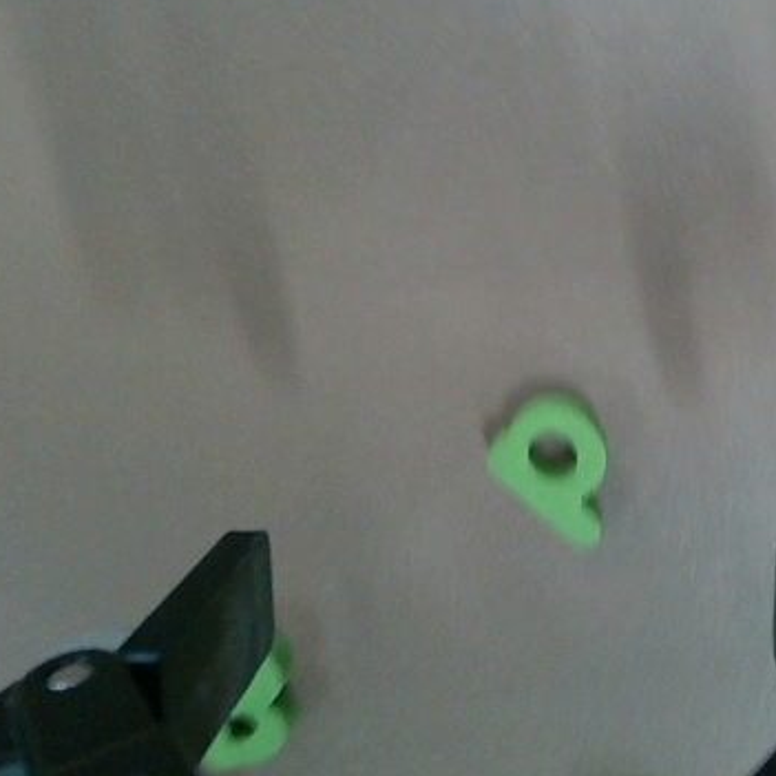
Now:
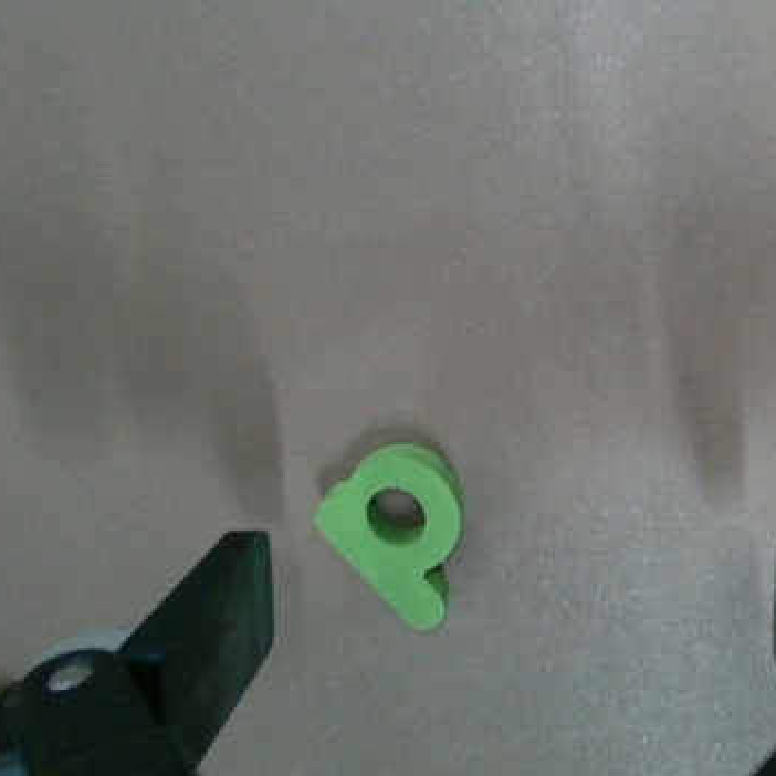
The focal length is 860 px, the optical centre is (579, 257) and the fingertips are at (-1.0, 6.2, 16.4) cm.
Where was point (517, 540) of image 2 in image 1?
[655, 464]
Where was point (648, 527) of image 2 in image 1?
[767, 443]
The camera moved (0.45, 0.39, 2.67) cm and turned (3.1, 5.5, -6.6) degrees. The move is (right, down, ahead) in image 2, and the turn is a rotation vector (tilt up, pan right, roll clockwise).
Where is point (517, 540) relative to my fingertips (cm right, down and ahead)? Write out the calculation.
Match in image 1: (655, 464)
Lens distortion: small
Without the rotation = (655, 464) rotated by (-3.1, -5.5, 6.6) degrees = (546, 516)
Disparity in x = 546 - 517 = 29 px
Pixels from centre = 546 - 579 = -33 px
Depth = (focal length · move right - pixels from centre · move ahead) / disparity = (860 · 0.45 - (-33) · 2.67) / 29 = (387 - (-88.11)) / 29 = 475.11 / 29 = 16.4 cm
Right of the camera = (x - centre x) · depth / focal length = (517 - 579) · 16.4 / 860 = -1.2 cm
Down from the camera = (y - centre y) · depth / focal length = (540 - 257) · 16.4 / 860 = 5.4 cm
From the fingertips = (right, down, depth) - fingertips = (-1.2, 5.4, 16.4) - (-1.0, 6.2, 16.4) = (-0.2, -0.8, 0.0) cm
Between the fingers? yes
